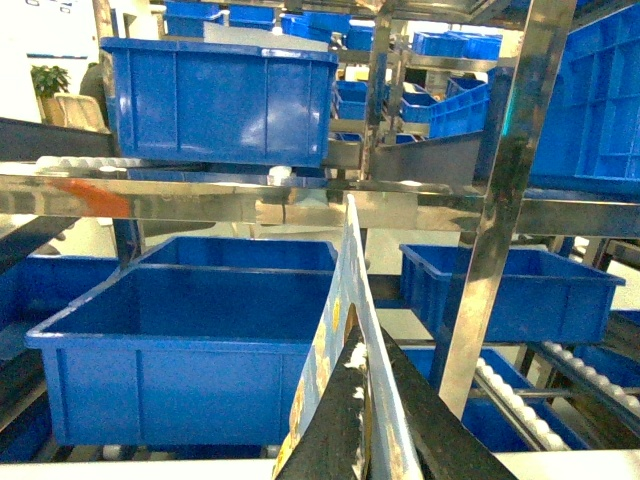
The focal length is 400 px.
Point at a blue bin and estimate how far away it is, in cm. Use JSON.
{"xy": [183, 92], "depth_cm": 60.2}
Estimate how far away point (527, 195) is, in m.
0.397
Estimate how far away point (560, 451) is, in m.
0.595
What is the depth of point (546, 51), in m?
0.334
